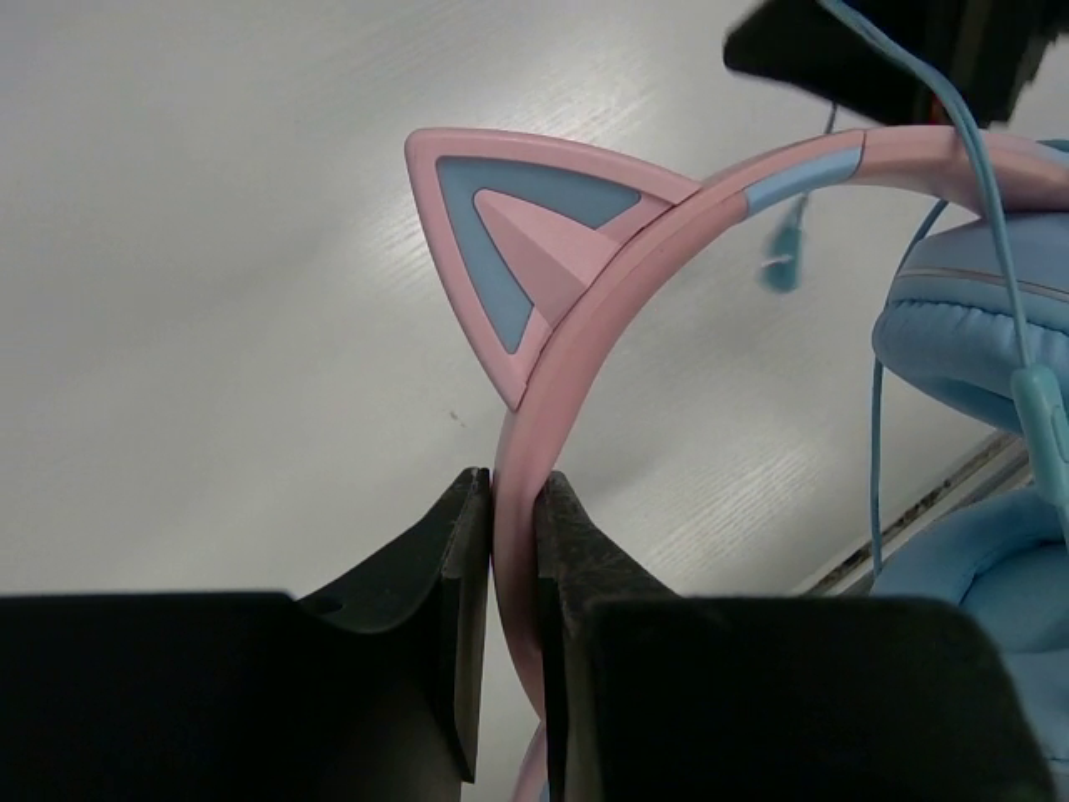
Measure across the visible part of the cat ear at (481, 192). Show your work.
Actual span ≈ 4.0 cm
Edges: (413, 136), (590, 283)
Apparent span = sqrt((590 - 413)^2 + (283 - 136)^2) = 230 px
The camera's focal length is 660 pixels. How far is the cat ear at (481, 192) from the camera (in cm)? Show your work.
Distance from the camera = focal length * actual span / apparent span = 660 * 4.0 / 230 = 11.5 cm
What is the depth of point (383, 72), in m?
0.340
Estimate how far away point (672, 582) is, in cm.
36.0
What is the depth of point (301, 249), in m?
0.335
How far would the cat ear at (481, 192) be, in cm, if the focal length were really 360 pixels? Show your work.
Distance from the camera = focal length * actual span / apparent span = 360 * 4.0 / 230 = 6.3 cm
